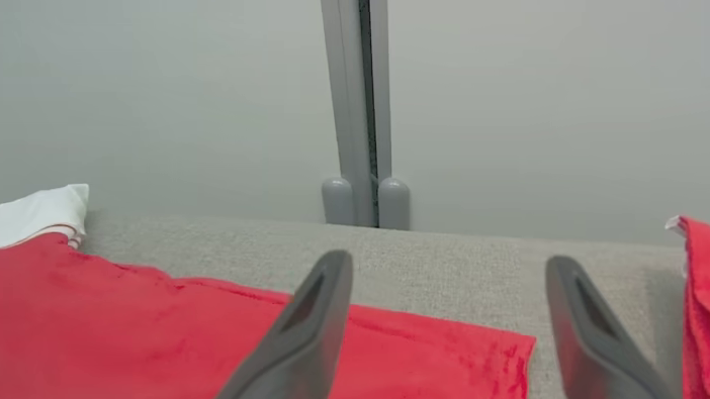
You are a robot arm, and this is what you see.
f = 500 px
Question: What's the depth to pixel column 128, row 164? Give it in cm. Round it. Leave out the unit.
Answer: 69

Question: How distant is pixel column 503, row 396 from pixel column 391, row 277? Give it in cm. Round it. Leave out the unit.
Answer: 10

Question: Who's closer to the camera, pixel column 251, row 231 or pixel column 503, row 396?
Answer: pixel column 503, row 396

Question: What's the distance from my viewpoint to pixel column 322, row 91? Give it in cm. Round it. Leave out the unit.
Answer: 57

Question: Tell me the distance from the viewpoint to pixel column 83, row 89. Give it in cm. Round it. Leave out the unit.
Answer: 64

